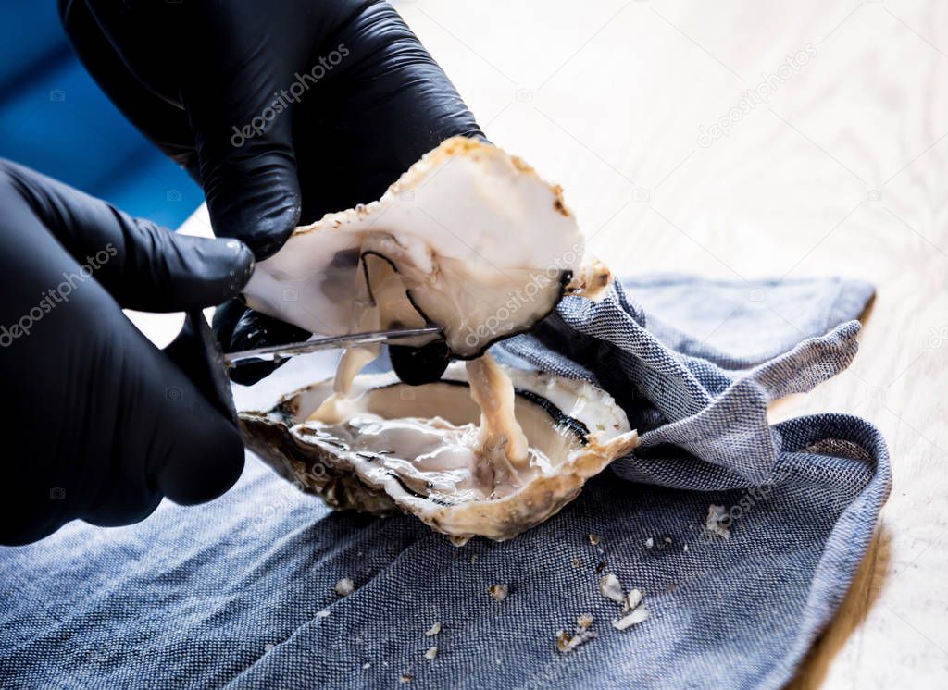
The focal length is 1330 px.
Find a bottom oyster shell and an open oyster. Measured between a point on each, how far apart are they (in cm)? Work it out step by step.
Bottom oyster shell: at (436, 449), depth ≈ 34.5 cm
Open oyster: at (476, 297), depth ≈ 31.5 cm
Offset in the image plane ≈ 4.0 cm
Depth offset = 34.5 − 31.5 = 3.0 cm
Total distance = √(offset in the image plane² + depth offset²) = √(4.0² + 3.0²) = 5.0 cm
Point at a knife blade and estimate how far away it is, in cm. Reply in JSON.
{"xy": [324, 344], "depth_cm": 30.4}
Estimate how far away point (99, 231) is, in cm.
27.3
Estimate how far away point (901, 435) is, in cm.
31.2
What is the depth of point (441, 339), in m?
0.324
